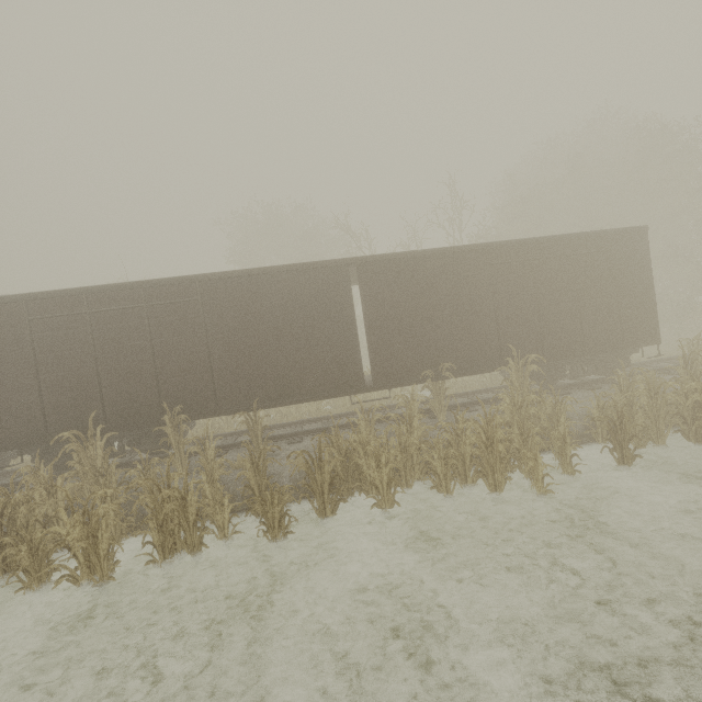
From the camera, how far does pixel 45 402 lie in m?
8.51

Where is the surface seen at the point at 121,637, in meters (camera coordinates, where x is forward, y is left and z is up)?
(4.91, 3.21, -4.01)

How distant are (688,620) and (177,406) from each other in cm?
972

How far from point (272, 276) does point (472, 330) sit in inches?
226

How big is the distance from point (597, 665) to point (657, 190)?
27019mm

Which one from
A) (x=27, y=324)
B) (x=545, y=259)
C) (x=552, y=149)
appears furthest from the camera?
(x=552, y=149)

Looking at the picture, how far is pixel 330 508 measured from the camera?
268 inches

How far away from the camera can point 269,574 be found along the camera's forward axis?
583 cm

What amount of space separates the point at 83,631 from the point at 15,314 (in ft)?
23.8

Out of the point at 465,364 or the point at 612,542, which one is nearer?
the point at 612,542

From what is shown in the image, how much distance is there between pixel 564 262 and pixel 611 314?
218 cm

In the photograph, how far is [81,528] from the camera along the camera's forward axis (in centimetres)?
553

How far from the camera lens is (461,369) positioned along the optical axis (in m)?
9.98

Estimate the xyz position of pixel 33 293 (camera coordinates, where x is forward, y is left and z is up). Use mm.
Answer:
(8422, 7619, 1382)

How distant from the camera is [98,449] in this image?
802 cm

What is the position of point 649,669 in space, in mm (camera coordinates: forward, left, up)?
(3455, -2942, -3137)

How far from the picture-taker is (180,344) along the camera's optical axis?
8.94m

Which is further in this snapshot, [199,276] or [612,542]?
[199,276]

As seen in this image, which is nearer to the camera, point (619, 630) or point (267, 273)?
point (619, 630)

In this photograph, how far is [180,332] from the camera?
29.3 ft

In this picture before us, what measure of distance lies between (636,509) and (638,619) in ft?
8.63

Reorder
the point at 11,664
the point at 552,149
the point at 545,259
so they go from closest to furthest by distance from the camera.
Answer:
the point at 11,664
the point at 545,259
the point at 552,149

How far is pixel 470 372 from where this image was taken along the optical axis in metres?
9.86
